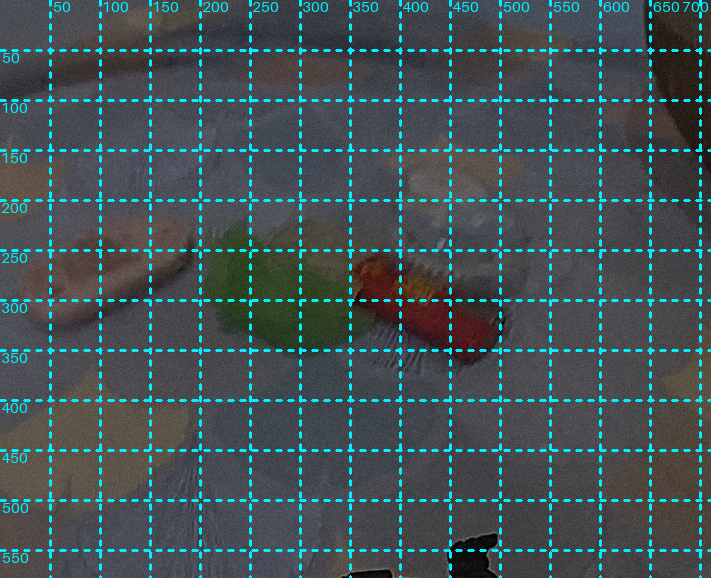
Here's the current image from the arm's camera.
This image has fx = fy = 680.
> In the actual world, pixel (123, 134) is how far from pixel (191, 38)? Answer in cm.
From pixel (123, 134) to pixel (191, 38) it is 7.3 cm.
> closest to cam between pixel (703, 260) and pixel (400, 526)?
Between pixel (703, 260) and pixel (400, 526), the one closer to the camera is pixel (400, 526).
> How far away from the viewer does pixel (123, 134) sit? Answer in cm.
Looking through the camera, pixel (123, 134) is about 26.6 cm away.
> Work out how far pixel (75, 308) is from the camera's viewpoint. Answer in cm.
The camera's distance to pixel (75, 308) comes out to 19.1 cm.
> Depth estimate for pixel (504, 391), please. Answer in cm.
Seen from the camera, pixel (504, 391) lies at a depth of 17.9 cm.
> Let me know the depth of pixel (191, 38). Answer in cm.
Pixel (191, 38) lies at roughly 30.9 cm from the camera.
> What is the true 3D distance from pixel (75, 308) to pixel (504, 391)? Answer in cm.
The real-world distance between pixel (75, 308) and pixel (504, 391) is approximately 12.6 cm.
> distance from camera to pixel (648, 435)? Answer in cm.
In this image, the depth of pixel (648, 435) is roughly 16.9 cm.
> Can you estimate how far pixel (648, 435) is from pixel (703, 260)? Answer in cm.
The distance from pixel (703, 260) to pixel (648, 435) is 10.3 cm.
